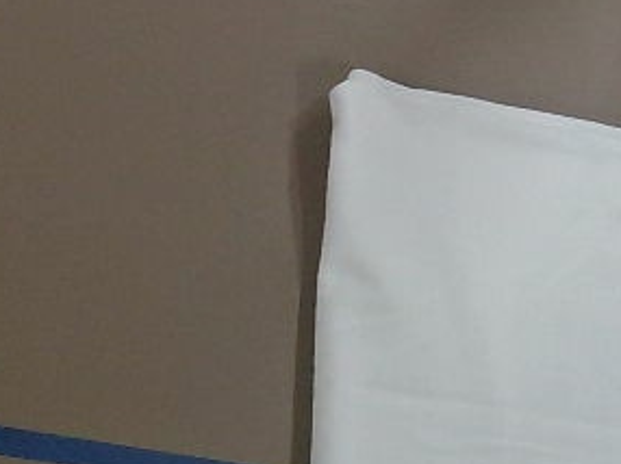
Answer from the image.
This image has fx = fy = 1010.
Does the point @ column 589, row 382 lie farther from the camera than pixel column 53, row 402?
Yes
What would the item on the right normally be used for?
It looks like cloth, which is commonly used for clothing, covering or wiping things, but I can't tell exactly what this piece is for.
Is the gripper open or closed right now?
I can't tell, because no part of the gripper is visible in this photo.
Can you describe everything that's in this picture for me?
A piece of white fabric with a folded-looking edge lies on a plain brown surface, filling much of the right side of the view. A narrow blue strip runs across the lower-left corner. There is a dark shadow along the fabric's left edge.
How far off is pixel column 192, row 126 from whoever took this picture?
432 millimeters
